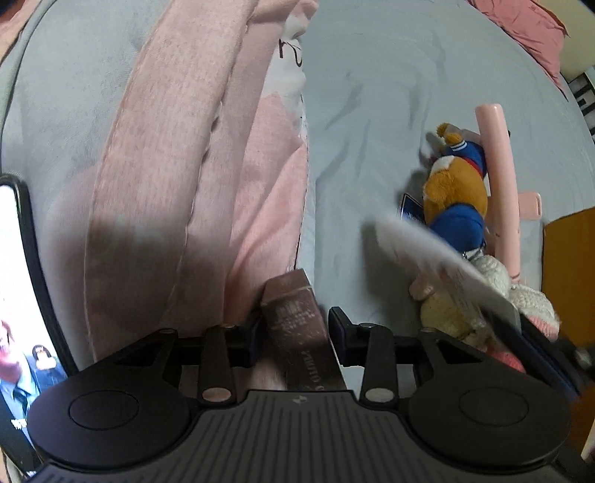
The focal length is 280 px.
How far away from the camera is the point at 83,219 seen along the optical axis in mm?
66

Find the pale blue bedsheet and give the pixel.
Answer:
(372, 111)

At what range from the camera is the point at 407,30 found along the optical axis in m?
0.30

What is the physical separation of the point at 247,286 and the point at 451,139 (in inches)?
7.93

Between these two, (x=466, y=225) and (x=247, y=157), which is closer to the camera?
(x=247, y=157)

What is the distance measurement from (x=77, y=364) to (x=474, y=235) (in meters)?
0.24

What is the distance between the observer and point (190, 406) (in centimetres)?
5.6

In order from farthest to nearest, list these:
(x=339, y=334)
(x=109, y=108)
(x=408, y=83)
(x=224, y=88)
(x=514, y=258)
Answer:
(x=408, y=83)
(x=514, y=258)
(x=339, y=334)
(x=224, y=88)
(x=109, y=108)

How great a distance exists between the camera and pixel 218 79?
0.08 meters

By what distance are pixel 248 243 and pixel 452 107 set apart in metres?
0.31

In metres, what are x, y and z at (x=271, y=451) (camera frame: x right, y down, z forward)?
(-0.006, 0.039, 0.043)

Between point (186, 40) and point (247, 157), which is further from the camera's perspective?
point (247, 157)

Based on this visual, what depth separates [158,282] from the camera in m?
0.09

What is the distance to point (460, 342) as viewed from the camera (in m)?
0.08

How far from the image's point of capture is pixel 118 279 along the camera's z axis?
0.08m

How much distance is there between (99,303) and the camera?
72 millimetres

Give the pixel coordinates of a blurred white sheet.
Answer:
[439, 252]

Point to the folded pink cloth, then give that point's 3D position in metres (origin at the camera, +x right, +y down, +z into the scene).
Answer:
[208,148], at (-0.033, -0.036, 0.092)

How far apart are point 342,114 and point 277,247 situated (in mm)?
148

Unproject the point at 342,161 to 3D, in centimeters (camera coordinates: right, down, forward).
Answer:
(3.5, -7.4, 22.3)
